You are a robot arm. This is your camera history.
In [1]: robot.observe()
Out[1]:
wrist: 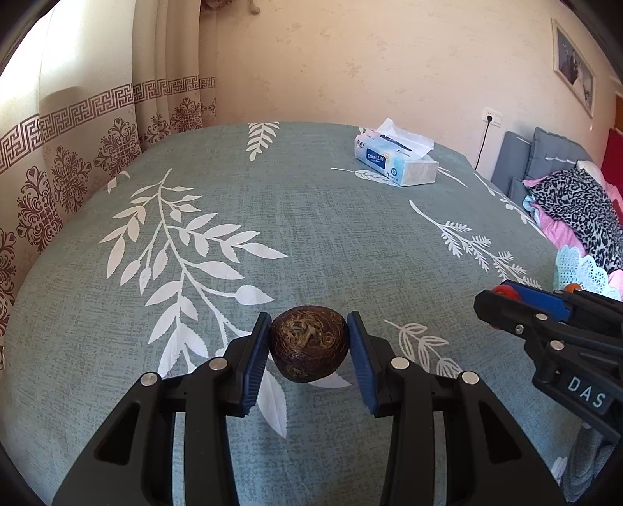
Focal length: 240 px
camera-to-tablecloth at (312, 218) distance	25.7 cm.
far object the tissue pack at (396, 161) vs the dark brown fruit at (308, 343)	The tissue pack.
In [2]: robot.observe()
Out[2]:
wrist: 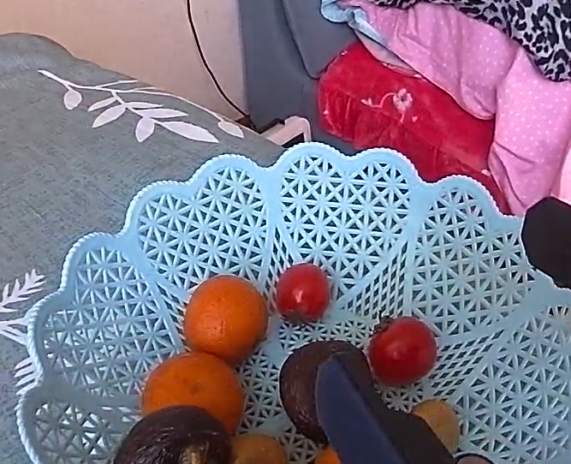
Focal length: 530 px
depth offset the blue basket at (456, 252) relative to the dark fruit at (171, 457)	9.5 cm.
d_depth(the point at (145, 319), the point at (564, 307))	3.0 cm.
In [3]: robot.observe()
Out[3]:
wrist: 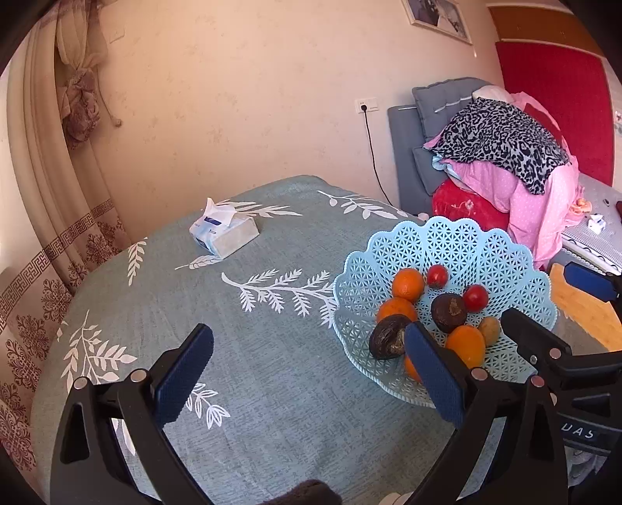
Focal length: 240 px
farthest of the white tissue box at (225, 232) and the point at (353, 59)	The point at (353, 59).
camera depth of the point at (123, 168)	85.5 cm.
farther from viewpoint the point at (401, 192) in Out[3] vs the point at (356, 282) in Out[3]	The point at (401, 192) in Out[3].
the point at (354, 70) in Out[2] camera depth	142.7 cm.
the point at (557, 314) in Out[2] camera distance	19.5 cm.
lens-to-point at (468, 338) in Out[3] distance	15.6 cm.
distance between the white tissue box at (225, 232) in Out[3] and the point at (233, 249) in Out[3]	3.5 cm.
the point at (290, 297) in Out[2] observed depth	23.4 cm.
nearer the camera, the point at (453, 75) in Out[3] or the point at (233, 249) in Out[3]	The point at (233, 249) in Out[3].
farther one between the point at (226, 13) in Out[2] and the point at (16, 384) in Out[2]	The point at (226, 13) in Out[2].
